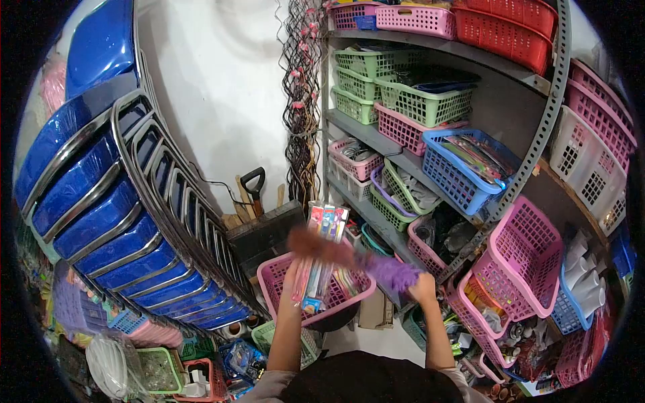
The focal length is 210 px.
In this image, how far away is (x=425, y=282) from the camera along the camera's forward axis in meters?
0.461

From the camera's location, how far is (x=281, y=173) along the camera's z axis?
3.984 ft

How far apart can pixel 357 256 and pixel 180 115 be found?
3.005ft

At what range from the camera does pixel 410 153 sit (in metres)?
0.734

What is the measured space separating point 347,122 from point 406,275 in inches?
31.24

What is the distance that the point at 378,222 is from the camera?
1076mm

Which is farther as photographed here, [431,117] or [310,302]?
[431,117]

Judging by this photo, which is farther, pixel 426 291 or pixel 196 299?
pixel 196 299

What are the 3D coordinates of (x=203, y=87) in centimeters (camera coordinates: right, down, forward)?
(-54.1, -49.2, 68.5)

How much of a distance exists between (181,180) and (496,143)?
1227 mm

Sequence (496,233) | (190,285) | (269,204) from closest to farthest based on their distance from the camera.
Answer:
1. (496,233)
2. (190,285)
3. (269,204)

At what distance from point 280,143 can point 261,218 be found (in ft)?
1.365

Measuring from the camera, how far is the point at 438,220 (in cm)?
89.1

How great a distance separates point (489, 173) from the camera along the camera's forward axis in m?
0.442

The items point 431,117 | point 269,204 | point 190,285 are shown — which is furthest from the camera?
point 269,204

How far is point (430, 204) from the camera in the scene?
80.6 cm

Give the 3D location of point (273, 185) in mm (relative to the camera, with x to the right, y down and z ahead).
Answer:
(-335, -86, 1243)

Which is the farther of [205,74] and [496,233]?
[205,74]

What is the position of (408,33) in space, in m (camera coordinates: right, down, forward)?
(0.247, -0.503, 0.436)

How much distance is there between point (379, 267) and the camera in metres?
0.455

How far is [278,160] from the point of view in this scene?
113.6cm

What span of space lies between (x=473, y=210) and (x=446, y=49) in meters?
0.503

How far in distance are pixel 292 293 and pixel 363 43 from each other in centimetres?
102.0
